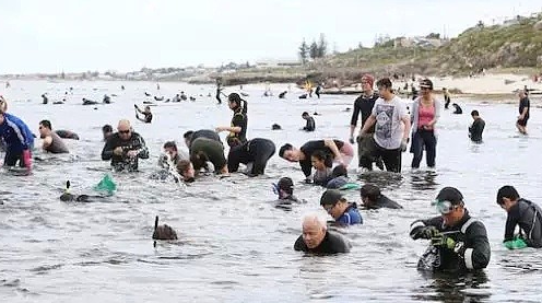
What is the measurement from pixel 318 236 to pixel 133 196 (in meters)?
7.64

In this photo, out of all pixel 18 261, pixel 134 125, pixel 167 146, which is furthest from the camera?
pixel 134 125

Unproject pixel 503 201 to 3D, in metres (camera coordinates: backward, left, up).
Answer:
(-12.80, -2.88, -0.62)

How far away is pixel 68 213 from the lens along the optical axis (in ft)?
57.2

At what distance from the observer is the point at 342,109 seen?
70413 mm

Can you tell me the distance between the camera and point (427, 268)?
39.0 feet

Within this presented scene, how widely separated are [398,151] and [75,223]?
718 centimetres

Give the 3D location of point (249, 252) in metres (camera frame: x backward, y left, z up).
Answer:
(-13.70, 0.28, -1.33)

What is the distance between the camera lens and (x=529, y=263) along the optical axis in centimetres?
1261

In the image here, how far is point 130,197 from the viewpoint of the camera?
19.8 m

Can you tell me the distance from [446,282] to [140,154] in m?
13.6

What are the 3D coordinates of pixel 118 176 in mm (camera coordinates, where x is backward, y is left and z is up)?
(-23541, 3469, -572)

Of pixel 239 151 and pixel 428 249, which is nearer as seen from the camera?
pixel 428 249

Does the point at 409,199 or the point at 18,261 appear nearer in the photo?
the point at 18,261

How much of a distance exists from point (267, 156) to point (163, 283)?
11356 mm

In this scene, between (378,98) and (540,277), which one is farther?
(378,98)

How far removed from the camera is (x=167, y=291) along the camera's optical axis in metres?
10.9

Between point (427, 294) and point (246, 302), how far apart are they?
188cm

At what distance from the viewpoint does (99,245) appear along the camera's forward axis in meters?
14.1

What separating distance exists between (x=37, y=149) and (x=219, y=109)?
153ft

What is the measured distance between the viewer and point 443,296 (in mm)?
10507

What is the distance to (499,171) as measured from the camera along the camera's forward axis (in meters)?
25.8

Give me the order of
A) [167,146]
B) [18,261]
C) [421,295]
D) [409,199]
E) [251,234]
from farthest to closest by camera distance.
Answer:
[167,146]
[409,199]
[251,234]
[18,261]
[421,295]
